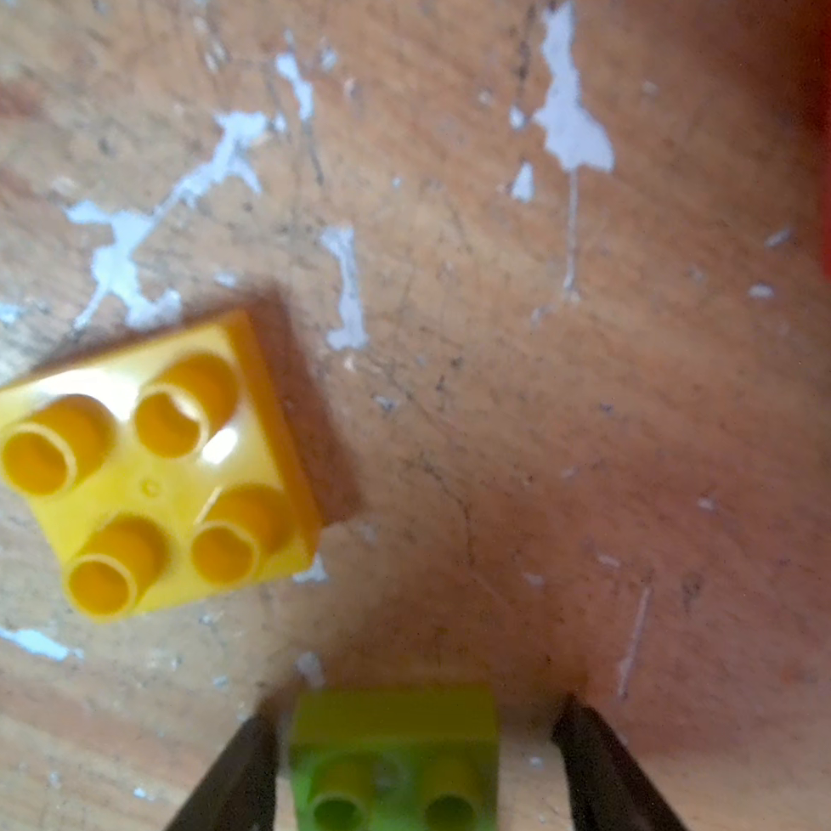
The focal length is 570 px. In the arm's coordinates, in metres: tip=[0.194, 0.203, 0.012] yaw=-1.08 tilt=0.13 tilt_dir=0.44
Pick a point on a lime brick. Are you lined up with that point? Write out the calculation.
Lime brick: at (397, 802)
Going straight down, the gripper lands at: (424, 742)
Error right in the image ≈ -0.005 m
Error up in the image ≈ -0.002 m
Image right, in the arm's axes = (cos(yaw), sin(yaw)) = (cos(-1.08), sin(-1.08)) = (0.471, -0.882)
Image up, in the arm's axes = (-sin(yaw), cos(yaw)) = (0.882, 0.471)
Move = error right · image right + error up · image up = -0.005 · (0.471, -0.882) + (-0.002) · (0.882, 0.471) = (-0.004, 0.003) m
Target = tip + move = (0.194, 0.203) + (-0.004, 0.003) = (0.190, 0.206) m
Distance to move = √((-0.004)² + 0.003²) = 0.005 m
Lined up (within 0.02 m)? 0.005 < 0.02, so yes
